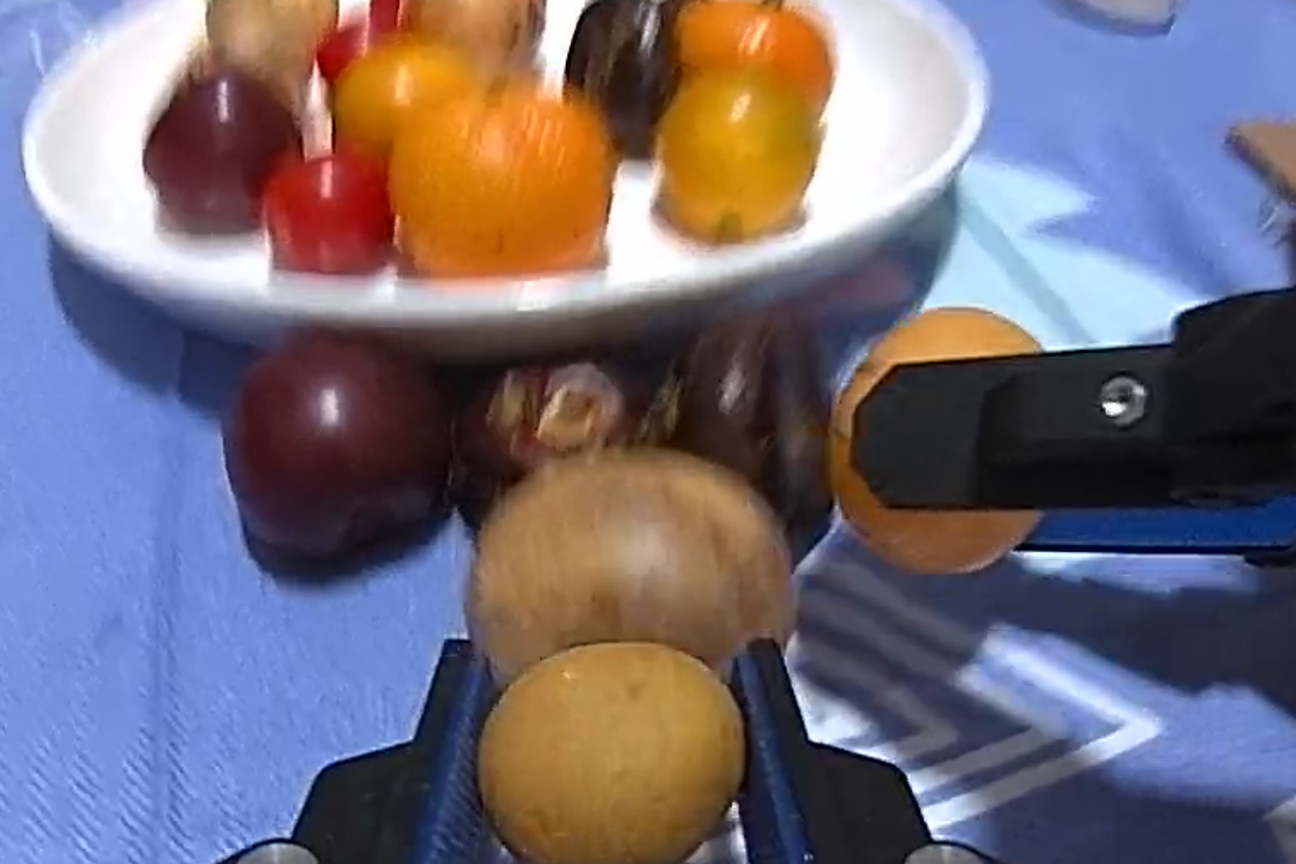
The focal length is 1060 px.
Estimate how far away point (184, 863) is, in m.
0.139
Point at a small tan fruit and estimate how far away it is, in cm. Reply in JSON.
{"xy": [609, 760], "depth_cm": 10.1}
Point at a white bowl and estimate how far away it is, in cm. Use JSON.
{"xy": [895, 40], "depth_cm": 29.4}
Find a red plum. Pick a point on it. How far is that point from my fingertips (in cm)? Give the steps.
Where the fingertips would meet: pixel (603, 690), depth: about 13.1 cm
Red plum: pixel (335, 438), depth: about 16.8 cm
Forward = object depth - fingertip depth = 16.8 - 13.1 = 3.7 cm
Right of the fingertips: about -4.4 cm
Down from the fingertips: about -3.1 cm
Distance = sqrt(forward^2 + right^2 + down^2) = sqrt(3.7^2 + (-4.4)^2 + (-3.1)^2) = 6.5 cm
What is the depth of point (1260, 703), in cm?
15.6
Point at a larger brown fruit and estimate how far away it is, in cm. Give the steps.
Location: (631, 552)
Edges: (472, 568), (790, 555)
Apparent size = sqrt((790 - 472)^2 + (568 - 555)^2) = 318 px
True size: about 4.3 cm
Distance from the camera = focal length * true size / apparent size = 1060 * 4.3 / 318 = 14.3 cm
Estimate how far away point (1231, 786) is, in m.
0.145
